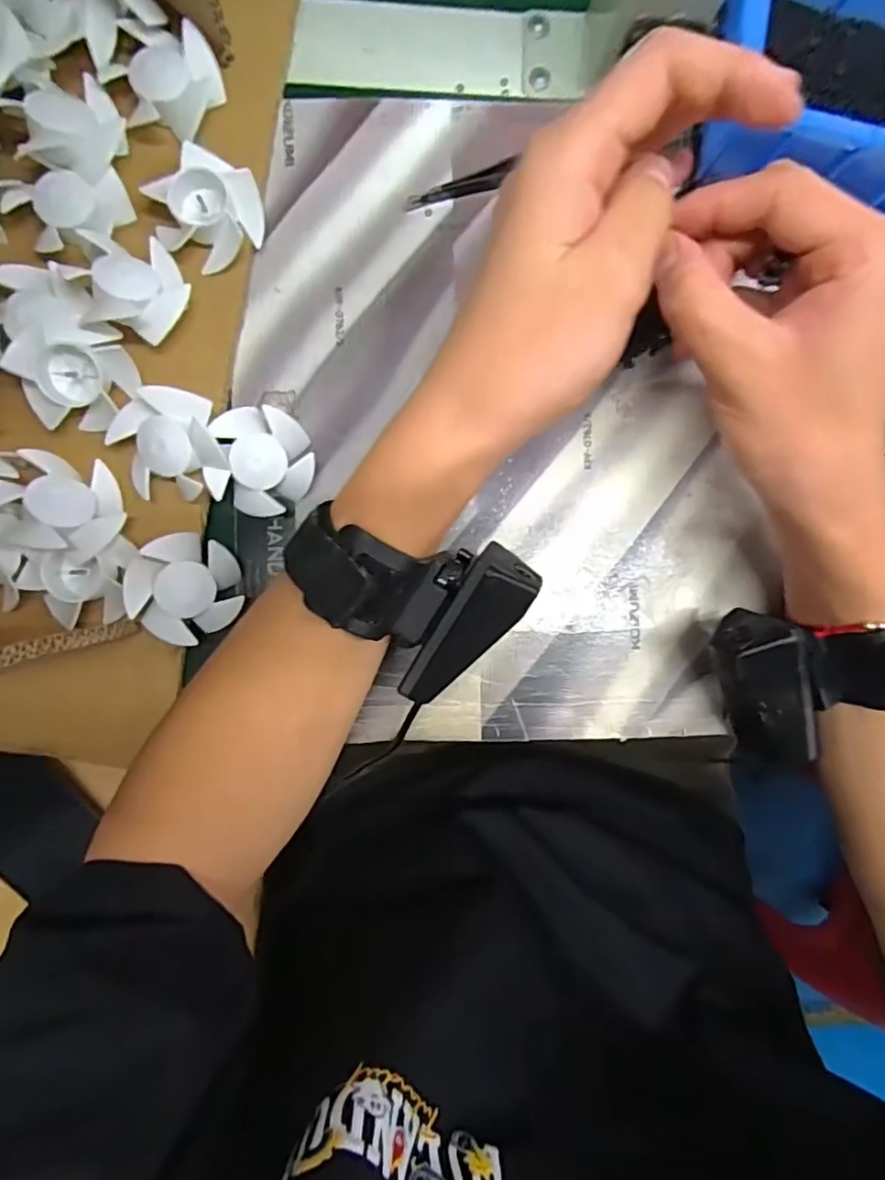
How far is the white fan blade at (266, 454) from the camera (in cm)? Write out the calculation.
Endpoints: (263, 404), (262, 517)
Real span ≈ 5.0 cm
Span in the image = √((263 - 262)² + (517 - 404)²) = 113 px
Focal length ≈ 600 px
Depth = focal length × real span / span in the image = 600 × 5.0 / 113 = 26.5 cm
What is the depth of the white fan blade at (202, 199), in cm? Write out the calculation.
Endpoints: (175, 171), (257, 249)
Real span ≈ 4.9 cm
Span in the image = √((257 - 175)² + (249 - 171)²) = 113 px
Depth = focal length × real span / span in the image = 600 × 4.9 / 113 = 26.0 cm
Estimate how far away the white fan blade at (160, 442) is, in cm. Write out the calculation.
Endpoints: (105, 442), (219, 442)
Real span ≈ 4.8 cm
Span in the image = 219 - 105 = 114 px
Depth = focal length × real span / span in the image = 600 × 4.8 / 114 = 25.3 cm
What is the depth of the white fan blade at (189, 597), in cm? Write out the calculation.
Endpoints: (122, 596), (244, 596)
Real span ≈ 5.2 cm
Span in the image = 244 - 122 = 122 px
Depth = focal length × real span / span in the image = 600 × 5.2 / 122 = 25.6 cm
